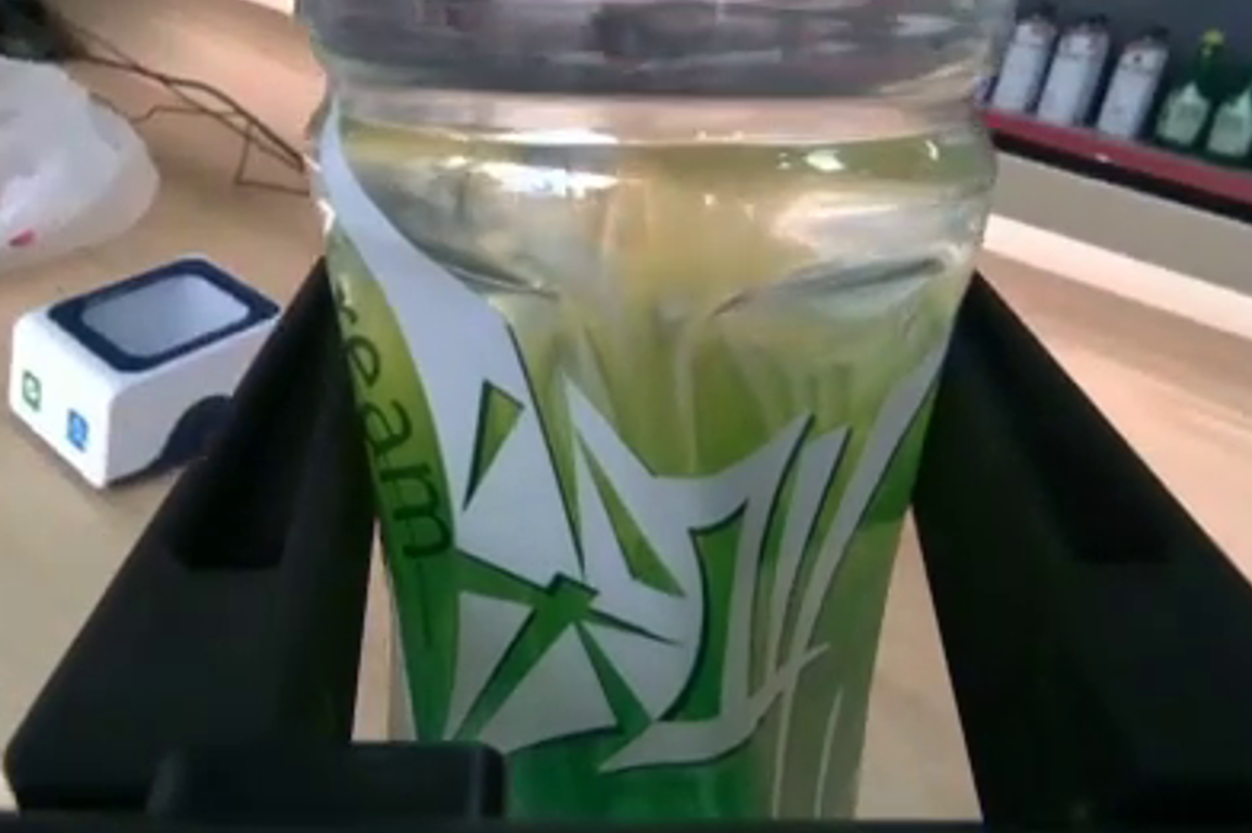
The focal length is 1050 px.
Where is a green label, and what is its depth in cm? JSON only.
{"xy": [640, 592], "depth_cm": 9.3}
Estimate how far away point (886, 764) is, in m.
0.397
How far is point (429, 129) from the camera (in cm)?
8.6
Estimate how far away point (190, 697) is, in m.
0.069
